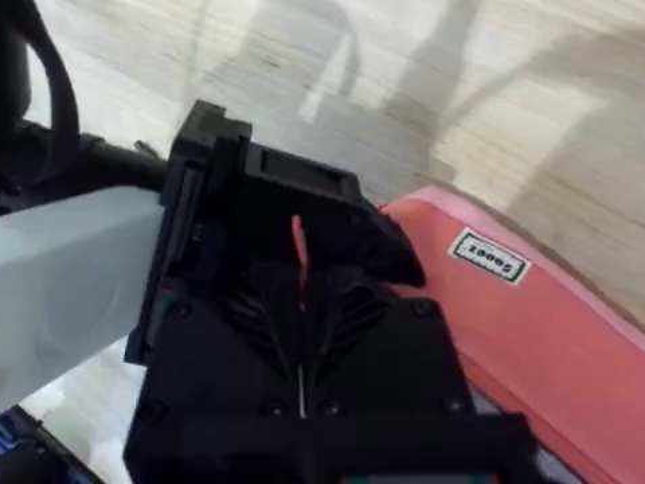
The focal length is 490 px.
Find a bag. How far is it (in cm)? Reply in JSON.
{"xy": [561, 336], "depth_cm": 23.4}
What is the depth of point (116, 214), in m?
0.164
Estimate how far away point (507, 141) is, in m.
0.273
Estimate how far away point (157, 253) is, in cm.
18.4
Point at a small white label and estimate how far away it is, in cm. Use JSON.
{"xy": [489, 256], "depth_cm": 25.1}
